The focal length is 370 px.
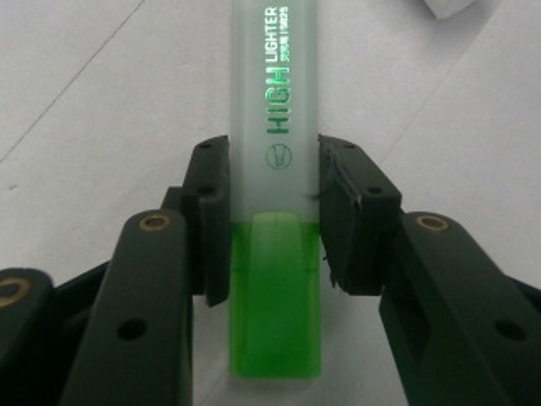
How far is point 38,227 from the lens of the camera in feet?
0.34

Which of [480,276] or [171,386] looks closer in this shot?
[171,386]

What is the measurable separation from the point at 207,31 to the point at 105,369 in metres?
0.10

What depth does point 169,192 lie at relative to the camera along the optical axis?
0.09 metres

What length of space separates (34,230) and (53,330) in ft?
0.19

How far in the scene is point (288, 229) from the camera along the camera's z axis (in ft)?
0.29

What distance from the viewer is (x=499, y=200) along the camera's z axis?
0.372ft

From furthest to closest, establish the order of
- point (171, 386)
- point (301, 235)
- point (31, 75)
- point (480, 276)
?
point (31, 75) > point (301, 235) > point (480, 276) > point (171, 386)

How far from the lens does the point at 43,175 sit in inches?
4.20

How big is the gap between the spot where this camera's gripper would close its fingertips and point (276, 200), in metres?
0.02

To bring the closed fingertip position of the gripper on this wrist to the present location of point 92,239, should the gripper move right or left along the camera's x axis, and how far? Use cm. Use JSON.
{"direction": "left", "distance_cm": 5.1}

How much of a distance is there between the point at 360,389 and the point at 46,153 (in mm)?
116

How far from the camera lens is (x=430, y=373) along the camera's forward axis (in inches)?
2.49

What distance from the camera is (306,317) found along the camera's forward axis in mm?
87

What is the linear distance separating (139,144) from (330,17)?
0.07m

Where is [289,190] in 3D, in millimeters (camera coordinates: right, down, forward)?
(5, -3, 92)

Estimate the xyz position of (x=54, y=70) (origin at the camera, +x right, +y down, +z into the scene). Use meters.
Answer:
(-0.068, -0.042, 0.111)

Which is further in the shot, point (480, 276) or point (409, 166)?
point (409, 166)

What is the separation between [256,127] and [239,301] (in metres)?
0.04

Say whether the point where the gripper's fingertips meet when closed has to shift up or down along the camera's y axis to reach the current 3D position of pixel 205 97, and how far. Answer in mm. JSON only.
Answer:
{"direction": "up", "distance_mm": 28}

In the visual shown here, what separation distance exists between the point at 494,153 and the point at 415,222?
0.06 m

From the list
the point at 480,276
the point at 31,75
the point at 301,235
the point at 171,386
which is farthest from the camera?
the point at 31,75

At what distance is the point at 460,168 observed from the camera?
11.4 centimetres

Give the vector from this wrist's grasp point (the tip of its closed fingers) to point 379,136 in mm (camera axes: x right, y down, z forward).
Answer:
(35, -16, 6)

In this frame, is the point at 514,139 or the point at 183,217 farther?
the point at 514,139

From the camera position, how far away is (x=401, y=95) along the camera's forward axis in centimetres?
11.6

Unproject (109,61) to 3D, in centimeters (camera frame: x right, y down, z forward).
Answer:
(-5.1, -4.5, 11.2)
